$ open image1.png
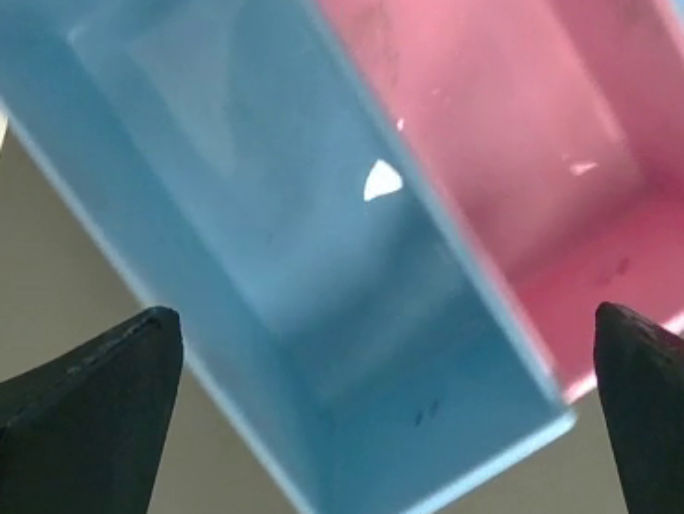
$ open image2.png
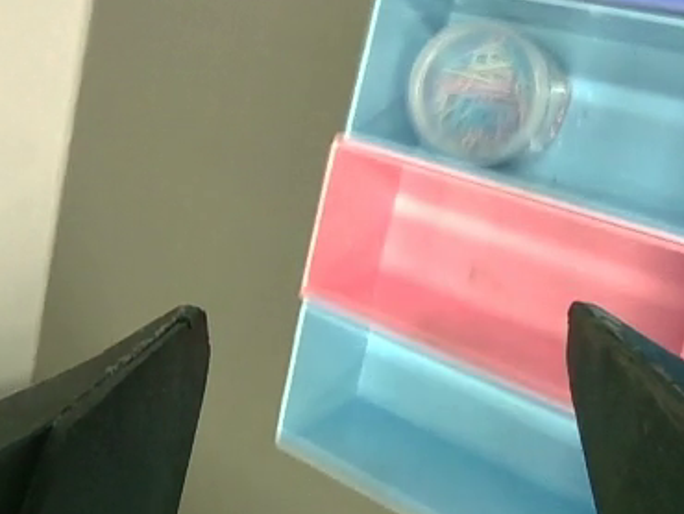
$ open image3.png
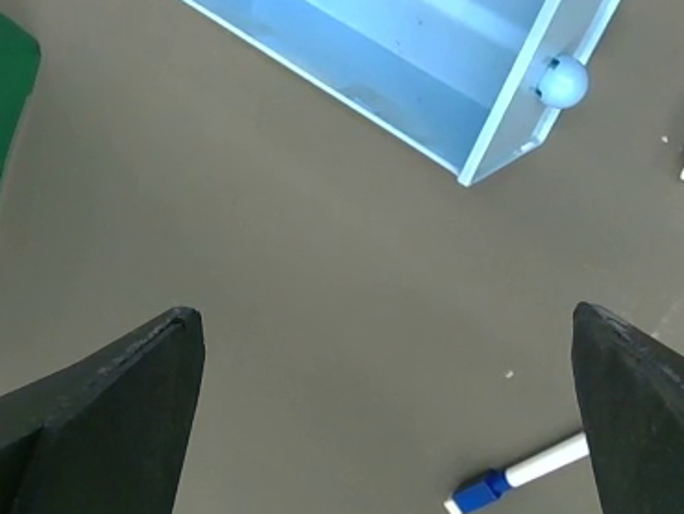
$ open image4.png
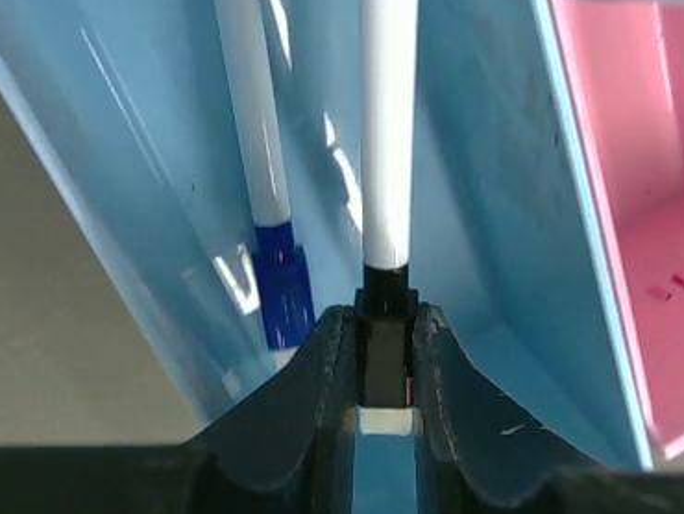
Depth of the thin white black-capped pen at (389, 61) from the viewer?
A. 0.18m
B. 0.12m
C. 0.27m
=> B
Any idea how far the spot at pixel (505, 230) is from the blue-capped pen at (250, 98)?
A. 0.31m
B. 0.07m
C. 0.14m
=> B
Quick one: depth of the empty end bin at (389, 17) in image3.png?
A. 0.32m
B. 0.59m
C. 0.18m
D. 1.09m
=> A
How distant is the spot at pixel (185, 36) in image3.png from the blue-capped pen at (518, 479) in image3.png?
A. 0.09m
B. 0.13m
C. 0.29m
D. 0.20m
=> C
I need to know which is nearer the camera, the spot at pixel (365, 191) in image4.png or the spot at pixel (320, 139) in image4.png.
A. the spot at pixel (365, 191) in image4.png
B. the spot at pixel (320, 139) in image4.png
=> A
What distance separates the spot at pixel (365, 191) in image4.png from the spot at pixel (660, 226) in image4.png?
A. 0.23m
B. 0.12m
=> B
